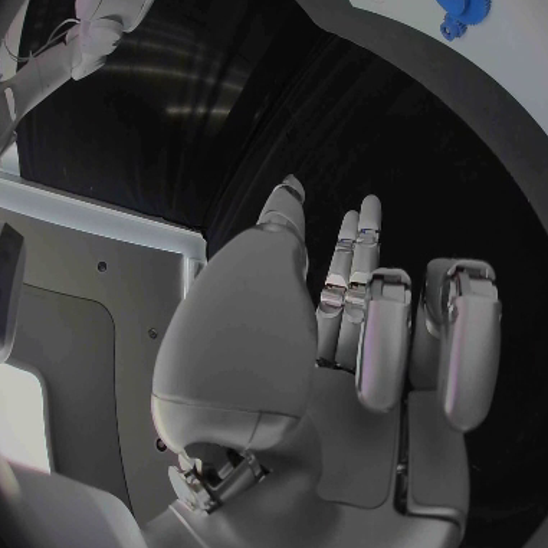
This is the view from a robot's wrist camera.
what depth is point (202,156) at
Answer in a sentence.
Along the camera's viewing axis, point (202,156) is 119.0 centimeters out.

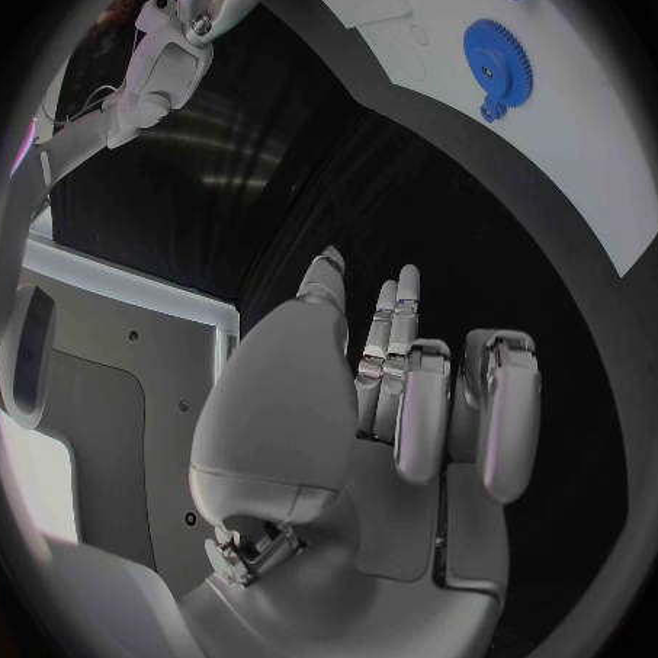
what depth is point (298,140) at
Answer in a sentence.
Along the camera's viewing axis, point (298,140) is 80.0 centimeters out.

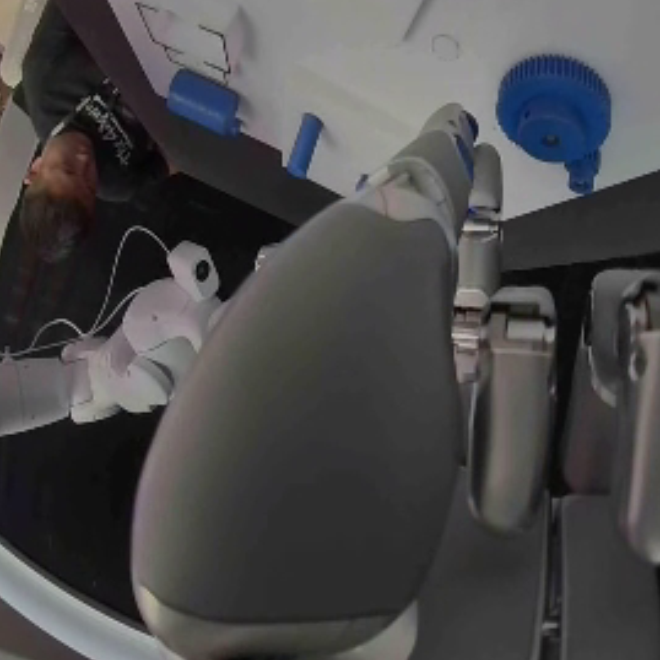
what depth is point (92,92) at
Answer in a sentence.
Along the camera's viewing axis, point (92,92) is 64.0 centimeters out.

